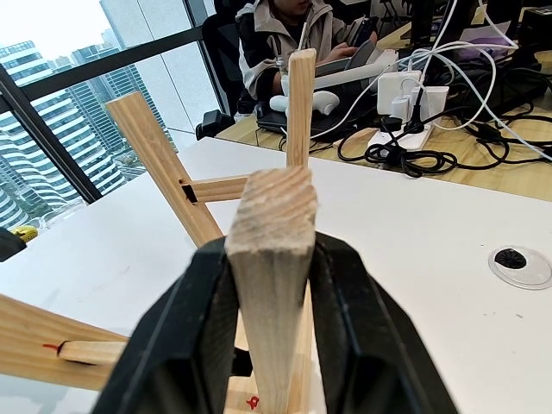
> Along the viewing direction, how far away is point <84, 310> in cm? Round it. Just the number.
37
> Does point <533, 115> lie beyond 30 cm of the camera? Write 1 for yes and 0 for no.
1
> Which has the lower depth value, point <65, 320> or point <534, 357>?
point <65, 320>
